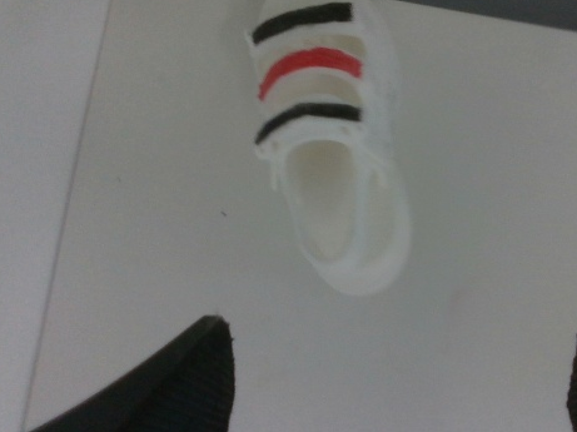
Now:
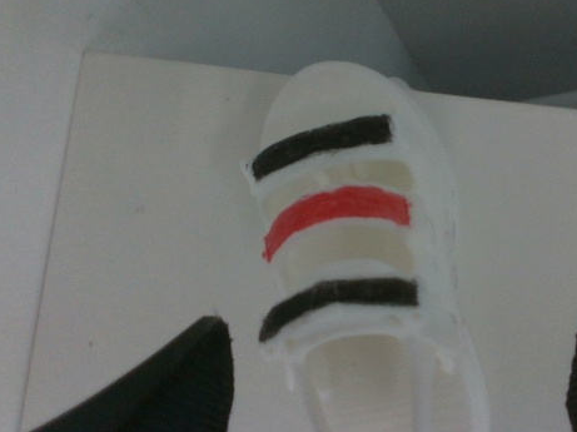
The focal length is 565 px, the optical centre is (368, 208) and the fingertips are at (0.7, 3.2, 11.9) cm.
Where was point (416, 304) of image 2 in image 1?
[359, 120]
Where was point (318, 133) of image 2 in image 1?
[301, 12]
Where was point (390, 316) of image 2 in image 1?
[342, 126]
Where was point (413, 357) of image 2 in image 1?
[357, 160]
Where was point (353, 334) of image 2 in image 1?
[318, 139]
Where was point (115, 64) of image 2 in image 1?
out of view
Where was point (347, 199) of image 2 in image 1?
[318, 55]
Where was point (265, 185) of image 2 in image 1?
[261, 49]
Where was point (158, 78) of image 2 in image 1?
out of view
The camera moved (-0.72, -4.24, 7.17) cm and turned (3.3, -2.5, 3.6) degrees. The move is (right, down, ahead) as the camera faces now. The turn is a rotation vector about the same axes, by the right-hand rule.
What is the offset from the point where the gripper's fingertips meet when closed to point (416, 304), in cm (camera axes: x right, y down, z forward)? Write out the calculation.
Same point in image 1: (359, 120)
Lens distortion: small
Corrected for the turn = (359, 120) rotated by (-3.3, 2.5, -3.6) degrees = (379, 153)
Shift in y = 153 - 304 = -151 px
Pixels from centre = 153 - 208 = -55 px
Depth = (focal length * move down - pixels from centre * move ahead) / shift = (565 * (-4.24) - (-55) * 7.17) / (-151) = (-2395.6 - (-394.35)) / (-151) = -2001.25 / (-151) = 13.3 cm
Right of the camera = (x - centre x) * depth / focal length = (416 - 368) * 13.3 / 565 = 1.1 cm
Down from the camera = (y - centre y) * depth / focal length = (304 - 208) * 13.3 / 565 = 2.3 cm
From the fingertips = (right, down, depth) - fingertips = (1.1, 2.3, 13.3) - (0.7, 3.2, 11.9) = (0.4, -0.9, 1.4) cm
Between the fingers? no
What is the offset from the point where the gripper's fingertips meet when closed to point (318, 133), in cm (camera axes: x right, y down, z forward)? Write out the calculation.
Same point in image 1: (301, 12)
Lens distortion: small
Corrected for the turn = (301, 12) rotated by (-3.3, 2.5, -3.6) degrees = (316, 52)
Shift in y = 52 - 133 = -81 px
Pixels from centre = 52 - 208 = -156 px
Depth = (focal length * move down - pixels from centre * move ahead) / shift = (565 * (-4.24) - (-156) * 7.17) / (-81) = (-2395.6 - (-1118.52)) / (-81) = -1277.08 / (-81) = 15.8 cm
Right of the camera = (x - centre x) * depth / focal length = (318 - 368) * 15.8 / 565 = -1.4 cm
Down from the camera = (y - centre y) * depth / focal length = (133 - 208) * 15.8 / 565 = -2.1 cm
From the fingertips = (right, down, depth) - fingertips = (-1.4, -2.1, 15.8) - (0.7, 3.2, 11.9) = (-2.1, -5.3, 3.9) cm
Between the fingers? no
